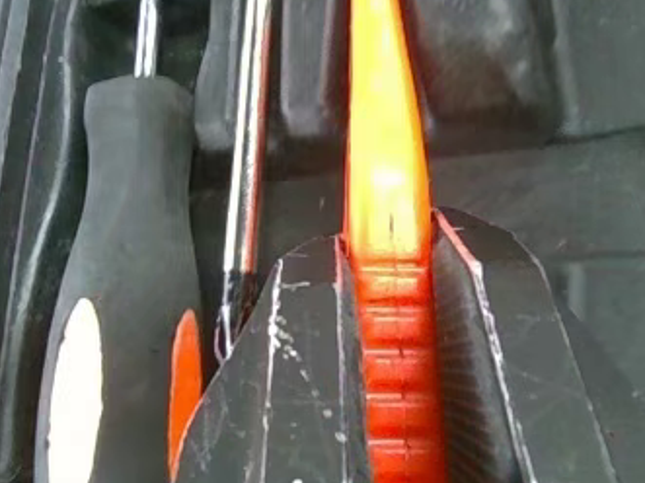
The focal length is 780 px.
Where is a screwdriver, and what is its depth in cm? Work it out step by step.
Pixel: (113, 408)
Endpoints: (60, 291), (194, 312)
Apparent size = √((194 − 60)² + (312 − 291)²) = 136 px
Real size ≈ 2.1 cm
Distance from the camera = focal length × real size / apparent size = 780 × 2.1 / 136 = 12.0 cm
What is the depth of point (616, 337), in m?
0.104
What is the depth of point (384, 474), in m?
0.081
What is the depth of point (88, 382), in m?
0.112
